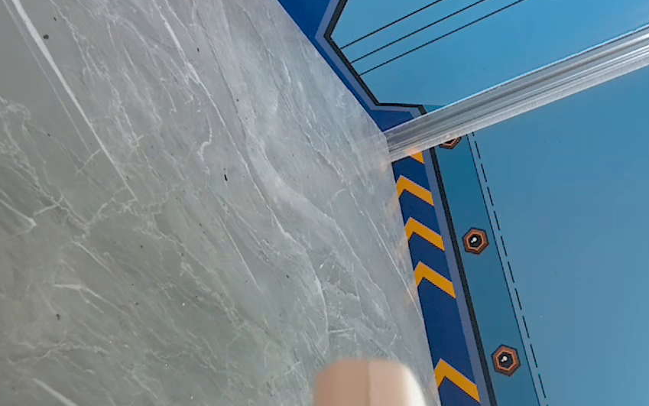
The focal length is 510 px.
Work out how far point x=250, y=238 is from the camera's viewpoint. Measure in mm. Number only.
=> 412
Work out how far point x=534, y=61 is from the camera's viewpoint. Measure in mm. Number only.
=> 865
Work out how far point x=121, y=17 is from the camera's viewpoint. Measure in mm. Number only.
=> 352
